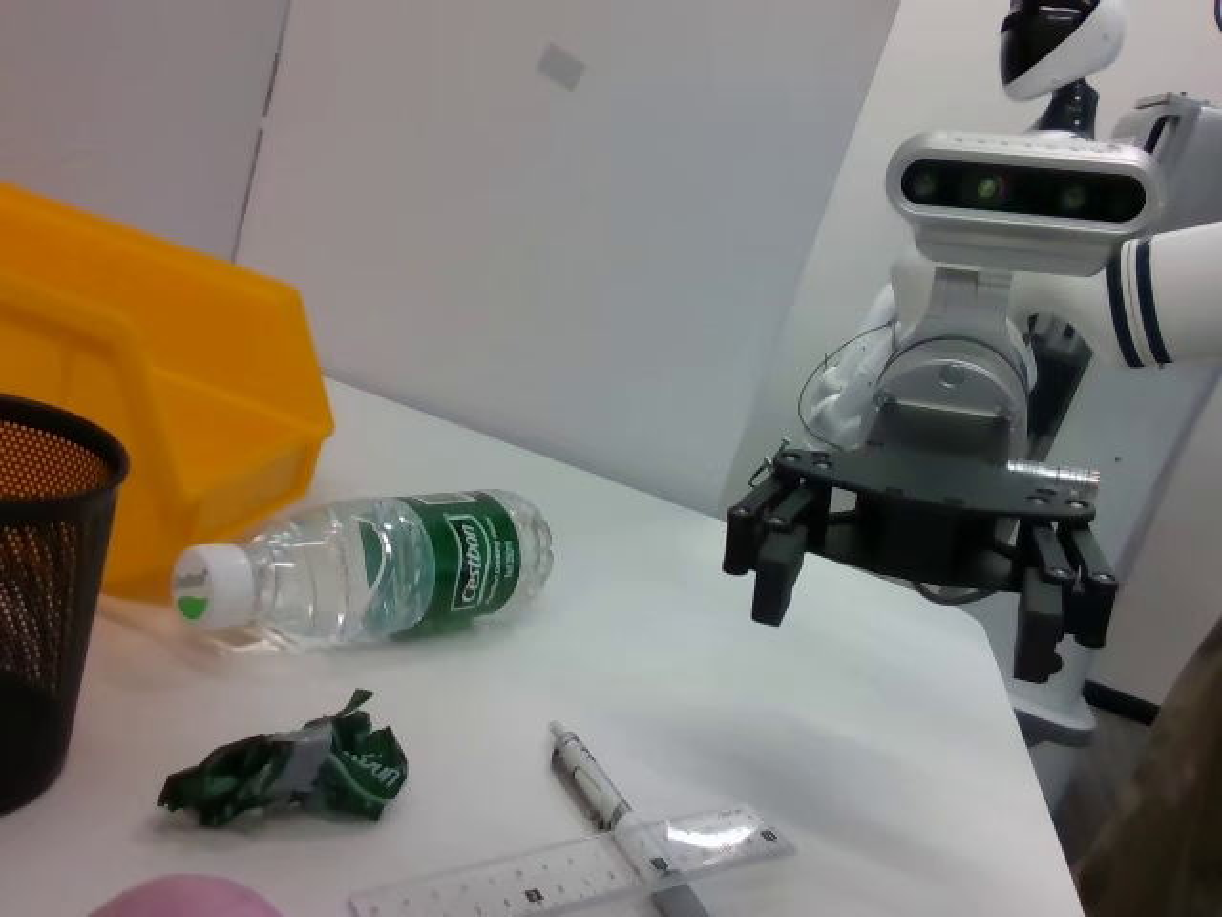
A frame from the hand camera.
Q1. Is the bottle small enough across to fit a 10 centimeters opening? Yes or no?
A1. yes

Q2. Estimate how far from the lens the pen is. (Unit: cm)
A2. about 44.4 centimeters

